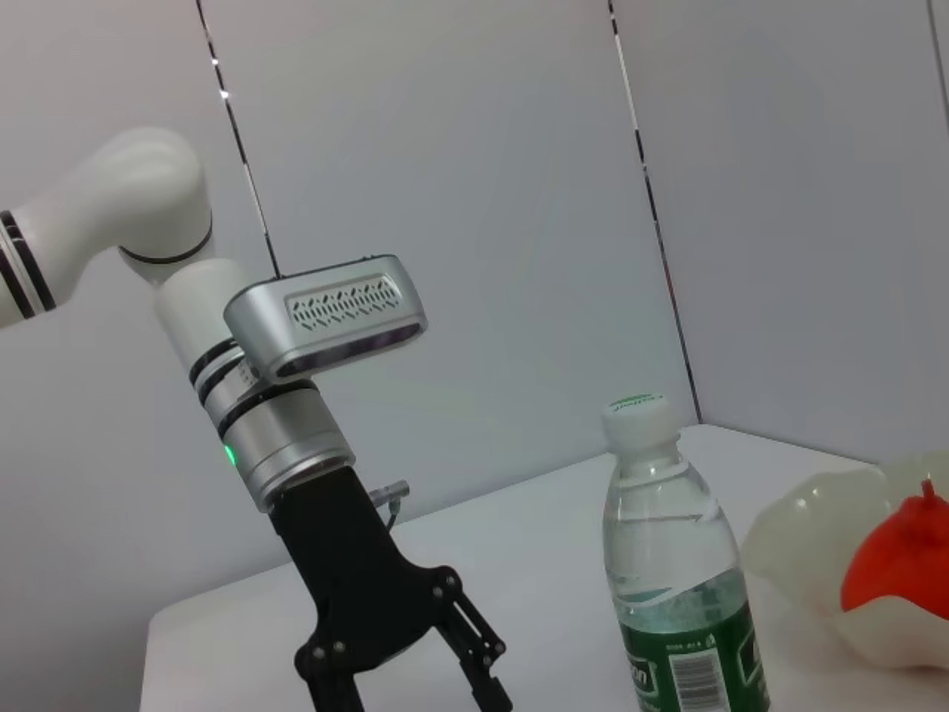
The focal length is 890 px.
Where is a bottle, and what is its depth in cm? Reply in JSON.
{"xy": [675, 595], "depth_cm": 39.1}
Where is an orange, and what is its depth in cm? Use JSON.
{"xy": [897, 556], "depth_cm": 47.1}
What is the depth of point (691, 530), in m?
0.393
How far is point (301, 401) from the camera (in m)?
0.445
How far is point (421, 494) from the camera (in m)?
0.927
